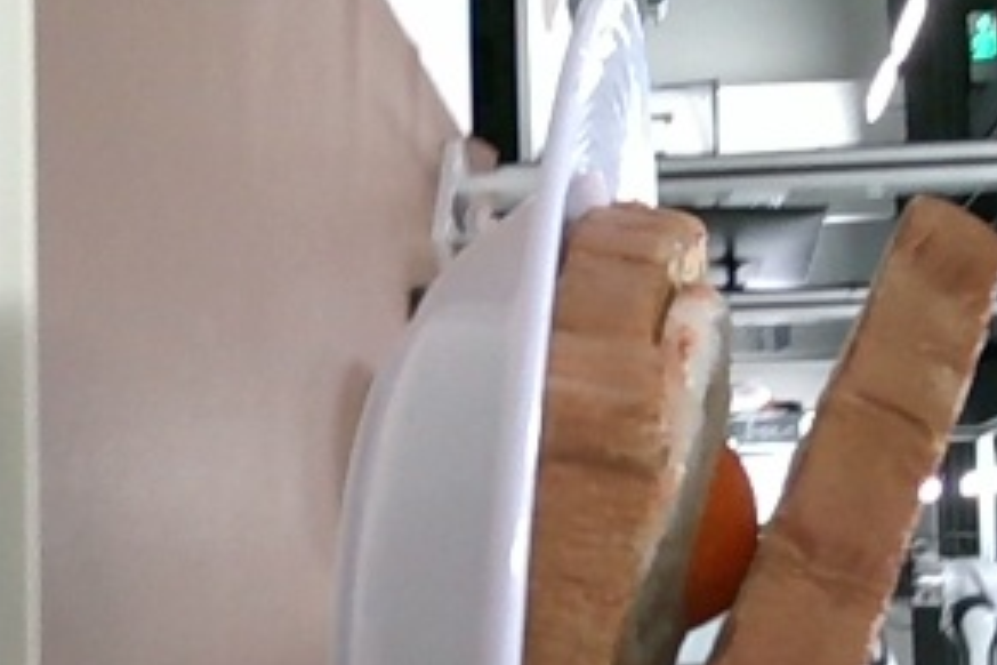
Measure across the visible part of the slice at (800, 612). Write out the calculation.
True span ≈ 1.8 cm
Opposite edges: (743, 588), (873, 643)
Apparent span = √((873 - 743)² + (643 - 588)²) = 141 px
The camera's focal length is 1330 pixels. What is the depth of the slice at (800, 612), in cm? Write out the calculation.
Distance = focal length · true span / apparent span = 1330 · 1.8 / 141 = 17.0 cm
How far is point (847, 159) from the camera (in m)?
1.35
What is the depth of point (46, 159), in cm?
44.4
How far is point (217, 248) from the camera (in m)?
0.61
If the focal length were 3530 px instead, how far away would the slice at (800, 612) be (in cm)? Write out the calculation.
Distance = focal length · true span / apparent span = 3530 · 1.8 / 141 = 45.1 cm
